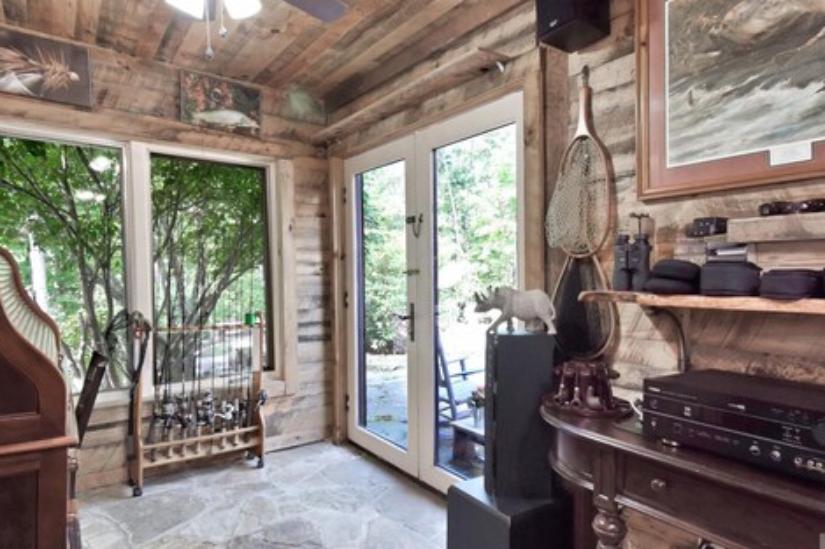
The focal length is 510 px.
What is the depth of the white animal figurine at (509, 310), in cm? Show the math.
Endpoints: (474, 308), (555, 311)
True size ≈ 31.3 cm
Size in pixels = sqrt((555 - 474)^2 + (311 - 308)^2) = 81 px
Distance from the camera = focal length * true size / size in pixels = 510 * 31.3 / 81 = 197.1 cm
